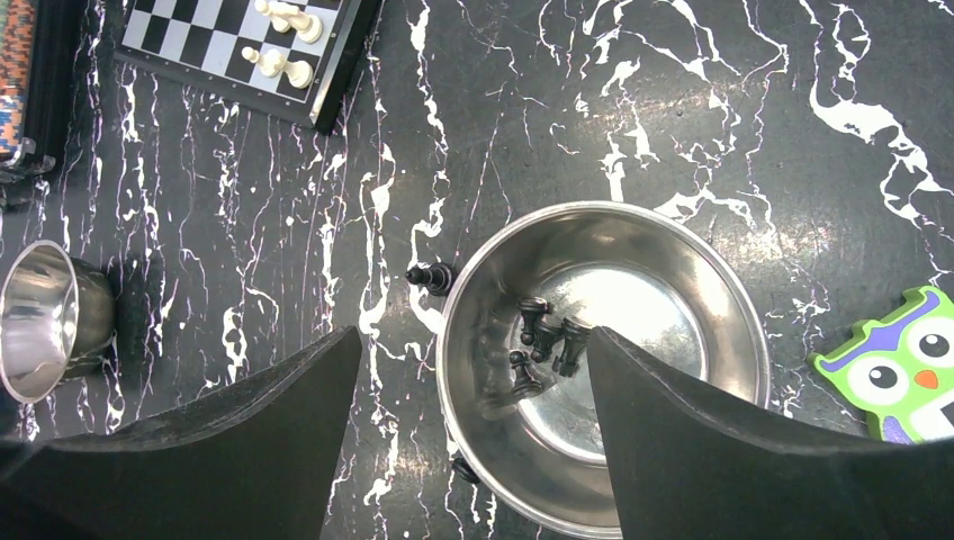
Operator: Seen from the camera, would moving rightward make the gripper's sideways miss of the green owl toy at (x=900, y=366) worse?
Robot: no
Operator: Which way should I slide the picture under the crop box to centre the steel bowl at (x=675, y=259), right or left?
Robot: left
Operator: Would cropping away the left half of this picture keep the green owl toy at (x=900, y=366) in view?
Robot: yes
